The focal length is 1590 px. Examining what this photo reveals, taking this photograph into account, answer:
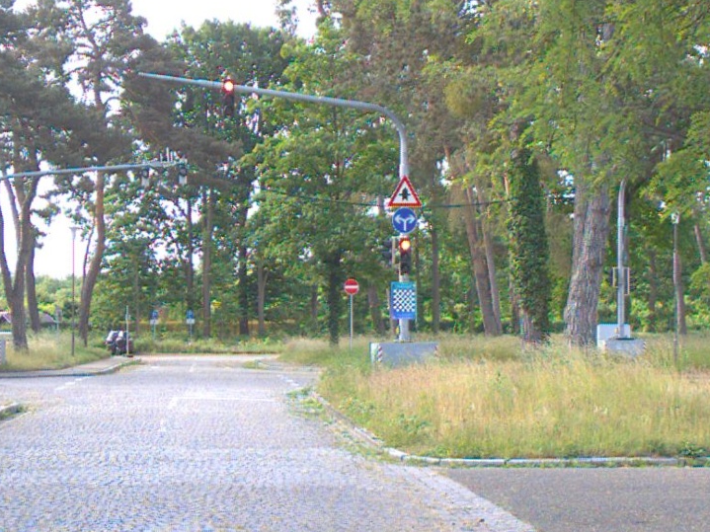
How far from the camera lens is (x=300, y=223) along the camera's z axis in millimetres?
66116

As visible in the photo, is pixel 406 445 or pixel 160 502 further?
pixel 406 445

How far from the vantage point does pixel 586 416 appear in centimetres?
2021

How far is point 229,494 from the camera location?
14.3 metres

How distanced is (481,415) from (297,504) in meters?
6.81

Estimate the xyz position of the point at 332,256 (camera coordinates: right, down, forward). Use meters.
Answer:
(-1.01, -0.42, 68.84)

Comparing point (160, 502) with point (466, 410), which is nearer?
point (160, 502)

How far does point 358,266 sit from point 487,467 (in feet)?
160

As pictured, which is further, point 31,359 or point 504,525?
point 31,359

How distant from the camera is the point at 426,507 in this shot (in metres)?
14.1

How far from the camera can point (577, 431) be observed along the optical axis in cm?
1941

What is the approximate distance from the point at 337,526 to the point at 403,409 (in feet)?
33.3

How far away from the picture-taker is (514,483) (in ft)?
52.5

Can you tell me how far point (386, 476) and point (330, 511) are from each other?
3.67 m

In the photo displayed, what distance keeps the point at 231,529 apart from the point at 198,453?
287 inches

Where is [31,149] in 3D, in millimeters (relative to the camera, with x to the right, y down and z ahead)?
(-11641, -3997, 56745)

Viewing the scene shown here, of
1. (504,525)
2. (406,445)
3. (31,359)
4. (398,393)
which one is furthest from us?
(31,359)

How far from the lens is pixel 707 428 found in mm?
19732

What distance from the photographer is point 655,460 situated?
18.8m

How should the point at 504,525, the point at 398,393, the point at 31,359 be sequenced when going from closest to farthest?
the point at 504,525, the point at 398,393, the point at 31,359

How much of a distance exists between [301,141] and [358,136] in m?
2.70

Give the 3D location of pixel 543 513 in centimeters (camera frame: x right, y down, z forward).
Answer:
(157, 198, 1345)

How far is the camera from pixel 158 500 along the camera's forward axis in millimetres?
13737
